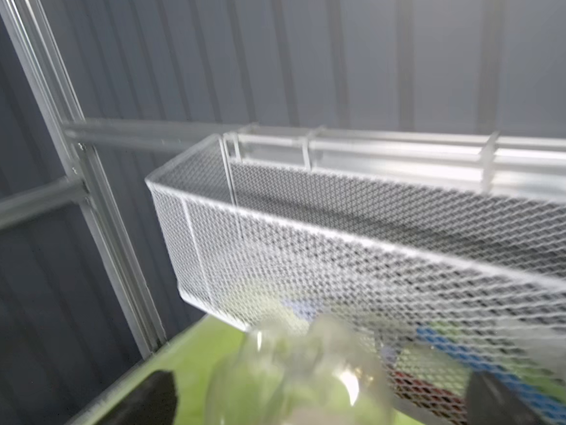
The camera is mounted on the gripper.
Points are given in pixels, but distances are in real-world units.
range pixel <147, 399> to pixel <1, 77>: 658 mm.
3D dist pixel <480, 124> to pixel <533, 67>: 42 mm.
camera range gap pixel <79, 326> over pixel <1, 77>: 148 mm.
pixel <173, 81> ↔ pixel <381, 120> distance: 270 mm.
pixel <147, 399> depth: 84 mm.
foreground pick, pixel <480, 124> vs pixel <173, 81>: Pixel <480, 124>.
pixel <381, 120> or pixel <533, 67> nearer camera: Pixel <533, 67>.
